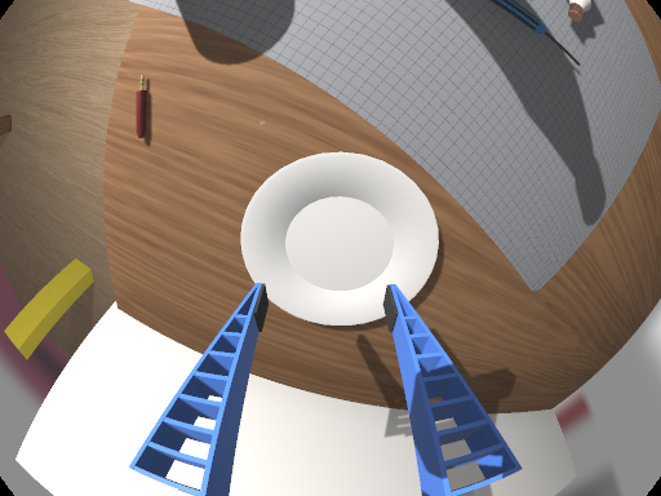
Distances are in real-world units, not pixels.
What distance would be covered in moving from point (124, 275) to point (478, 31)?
0.43 meters

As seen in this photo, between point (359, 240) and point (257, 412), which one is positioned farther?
point (257, 412)

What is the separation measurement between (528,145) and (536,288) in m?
0.17

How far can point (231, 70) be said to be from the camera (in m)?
0.14

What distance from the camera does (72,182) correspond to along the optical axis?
0.81 m

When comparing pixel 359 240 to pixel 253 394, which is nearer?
pixel 359 240

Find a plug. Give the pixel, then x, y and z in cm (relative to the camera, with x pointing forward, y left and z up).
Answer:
[141, 110], at (13.9, 15.3, 11.1)

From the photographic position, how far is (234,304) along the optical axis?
9.63 inches

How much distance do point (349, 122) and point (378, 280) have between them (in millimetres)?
131

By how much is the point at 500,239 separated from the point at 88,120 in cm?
148.0

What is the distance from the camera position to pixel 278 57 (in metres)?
0.13

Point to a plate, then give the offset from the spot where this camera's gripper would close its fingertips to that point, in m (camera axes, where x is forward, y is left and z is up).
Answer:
[338,238], offset (0.061, -0.009, 0.033)

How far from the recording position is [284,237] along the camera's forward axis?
7.73 inches

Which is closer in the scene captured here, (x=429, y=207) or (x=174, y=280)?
(x=429, y=207)

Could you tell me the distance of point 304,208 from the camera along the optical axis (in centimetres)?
18.4

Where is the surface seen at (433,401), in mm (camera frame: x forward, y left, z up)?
(349, -176, -263)

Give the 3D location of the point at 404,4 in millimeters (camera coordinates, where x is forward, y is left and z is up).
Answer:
(106, -50, 164)

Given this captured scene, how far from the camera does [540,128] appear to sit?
0.14 meters

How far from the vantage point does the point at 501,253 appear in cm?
19.9
